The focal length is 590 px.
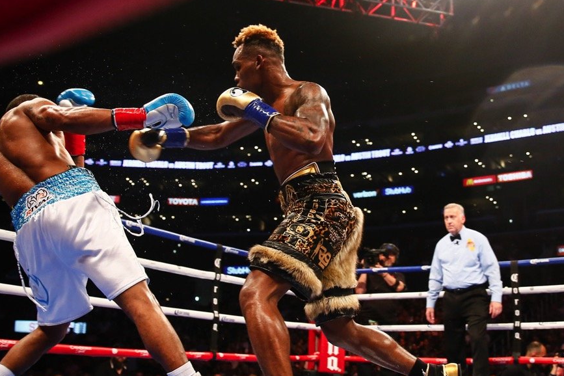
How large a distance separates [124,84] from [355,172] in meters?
9.86

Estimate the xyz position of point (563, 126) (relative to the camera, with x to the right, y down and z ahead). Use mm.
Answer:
(9519, -2071, 20282)

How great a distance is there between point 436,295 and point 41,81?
54.5 ft

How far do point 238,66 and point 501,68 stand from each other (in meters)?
20.0

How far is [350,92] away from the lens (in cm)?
2160

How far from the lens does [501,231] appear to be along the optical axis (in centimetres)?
2021

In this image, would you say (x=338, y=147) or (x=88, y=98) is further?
(x=338, y=147)

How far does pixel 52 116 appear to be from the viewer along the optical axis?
2050mm

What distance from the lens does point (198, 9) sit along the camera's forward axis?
47.1ft

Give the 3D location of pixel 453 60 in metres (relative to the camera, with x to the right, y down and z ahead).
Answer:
(5.57, -4.16, 19.57)

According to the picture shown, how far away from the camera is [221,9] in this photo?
14.7m

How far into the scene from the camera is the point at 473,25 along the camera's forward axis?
16796 mm

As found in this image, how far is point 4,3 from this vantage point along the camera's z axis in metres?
10.8

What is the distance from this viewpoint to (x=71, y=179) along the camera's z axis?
6.77ft

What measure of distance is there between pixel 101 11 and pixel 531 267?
14.1 m

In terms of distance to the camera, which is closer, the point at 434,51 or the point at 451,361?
the point at 451,361

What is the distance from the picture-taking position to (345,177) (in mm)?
24296

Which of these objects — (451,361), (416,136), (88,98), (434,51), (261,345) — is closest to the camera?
(261,345)

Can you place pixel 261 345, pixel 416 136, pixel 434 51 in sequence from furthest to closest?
1. pixel 416 136
2. pixel 434 51
3. pixel 261 345

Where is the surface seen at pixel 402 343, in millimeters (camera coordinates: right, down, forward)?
(2228, 2875, 10951)

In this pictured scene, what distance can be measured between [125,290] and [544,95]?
2189 cm

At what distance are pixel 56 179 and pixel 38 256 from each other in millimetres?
274

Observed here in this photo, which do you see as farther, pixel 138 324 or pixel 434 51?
pixel 434 51
